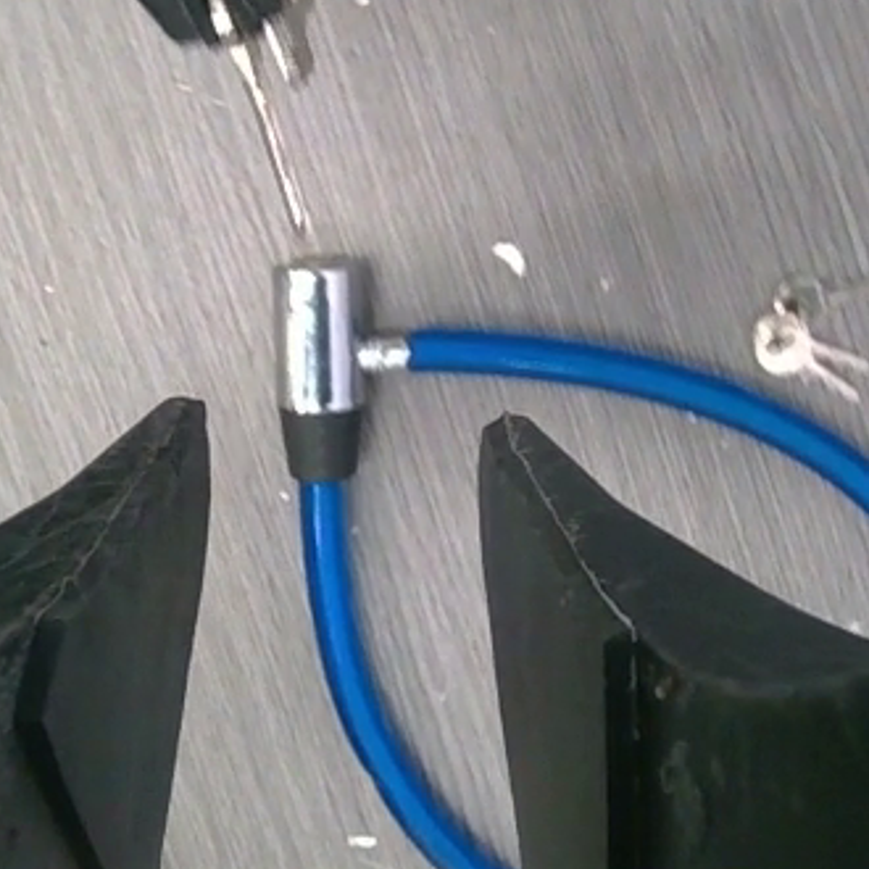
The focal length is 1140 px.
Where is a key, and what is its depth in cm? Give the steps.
Location: (796, 356)
Edge pixels: (755, 336), (867, 373)
Size in pixels = sqrt((867 - 755)^2 + (373 - 336)^2) = 118 px
Physical size ≈ 3.3 cm
Depth = focal length * physical size / size in pixels = 1140 * 3.3 / 118 = 31.9 cm
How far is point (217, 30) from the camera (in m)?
0.139
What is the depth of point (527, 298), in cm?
32.3
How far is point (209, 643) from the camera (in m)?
0.347
